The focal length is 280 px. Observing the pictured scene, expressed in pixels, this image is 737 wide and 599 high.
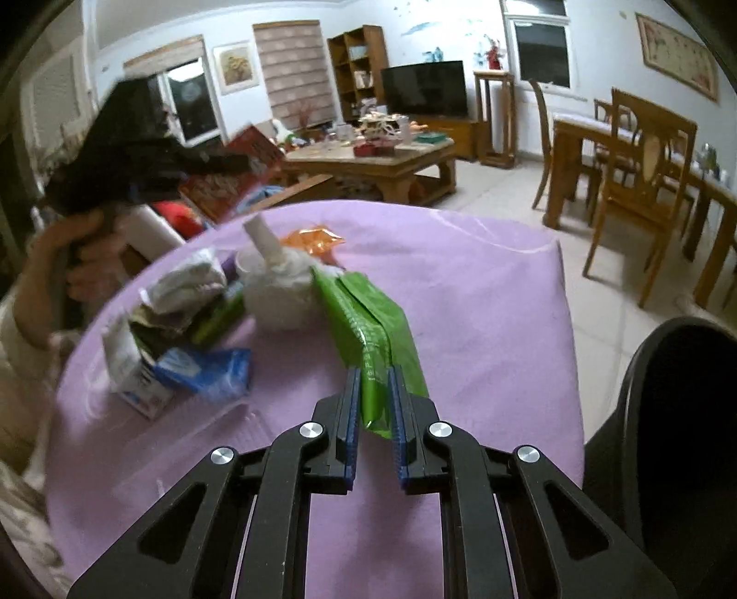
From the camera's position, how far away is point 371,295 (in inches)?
6.68

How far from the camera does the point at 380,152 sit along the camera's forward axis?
1628mm

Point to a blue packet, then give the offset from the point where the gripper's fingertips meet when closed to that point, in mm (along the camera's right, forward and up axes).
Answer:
(207, 369), offset (-122, 56, -9)

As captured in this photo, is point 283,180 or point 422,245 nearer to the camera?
point 422,245

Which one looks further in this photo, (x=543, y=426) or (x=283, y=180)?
(x=283, y=180)

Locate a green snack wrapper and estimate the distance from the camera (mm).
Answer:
(369, 318), 151 mm

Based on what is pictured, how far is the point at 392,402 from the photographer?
99 mm

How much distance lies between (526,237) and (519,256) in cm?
4.9

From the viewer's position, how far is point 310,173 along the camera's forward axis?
1992 mm

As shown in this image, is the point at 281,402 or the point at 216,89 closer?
the point at 281,402

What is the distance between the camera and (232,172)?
16.9 centimetres

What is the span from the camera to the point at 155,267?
0.357 metres

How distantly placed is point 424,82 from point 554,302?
3.539 m

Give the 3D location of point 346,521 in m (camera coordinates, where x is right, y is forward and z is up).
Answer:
(-0.012, 0.117, -0.109)

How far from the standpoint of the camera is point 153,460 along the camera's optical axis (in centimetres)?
14.5

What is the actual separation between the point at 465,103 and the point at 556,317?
3.262 metres

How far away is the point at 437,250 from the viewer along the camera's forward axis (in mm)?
274

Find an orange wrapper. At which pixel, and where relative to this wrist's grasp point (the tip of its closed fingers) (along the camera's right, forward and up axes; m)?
(313, 240), offset (-0.058, 0.149, 0.105)

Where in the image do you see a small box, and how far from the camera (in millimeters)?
(134, 369), 156 millimeters

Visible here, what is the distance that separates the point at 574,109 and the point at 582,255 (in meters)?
2.029

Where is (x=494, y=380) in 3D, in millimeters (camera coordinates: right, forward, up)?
(79, 164, -45)
